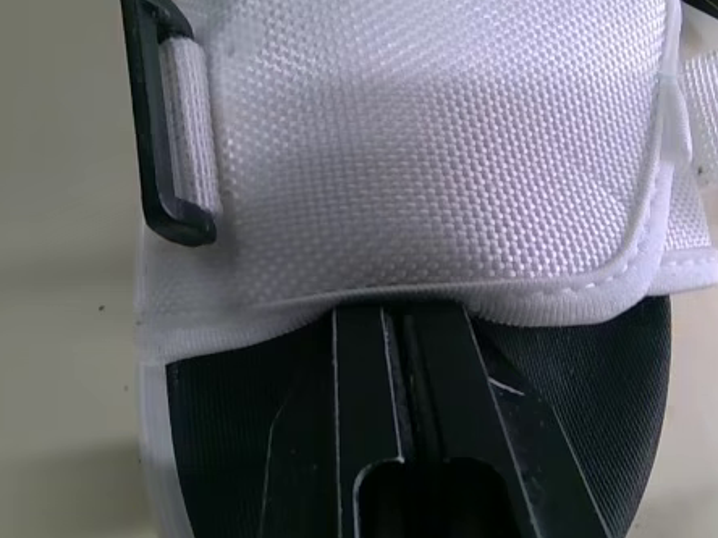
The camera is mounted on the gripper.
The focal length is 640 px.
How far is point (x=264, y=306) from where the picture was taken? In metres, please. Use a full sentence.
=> The camera is separated from point (x=264, y=306) by 0.081 metres.
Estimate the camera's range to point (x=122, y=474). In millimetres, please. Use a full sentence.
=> The camera sees point (x=122, y=474) at a depth of 95 millimetres.
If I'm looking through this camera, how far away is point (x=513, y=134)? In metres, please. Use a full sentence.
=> Point (x=513, y=134) is at a depth of 0.083 metres.
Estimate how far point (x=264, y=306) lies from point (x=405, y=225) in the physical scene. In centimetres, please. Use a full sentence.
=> The direct distance between point (x=405, y=225) and point (x=264, y=306) works out to 2.1 centimetres.
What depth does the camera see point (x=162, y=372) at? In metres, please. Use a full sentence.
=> Point (x=162, y=372) has a depth from the camera of 0.096 metres.
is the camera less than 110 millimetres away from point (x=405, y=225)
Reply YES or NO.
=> YES
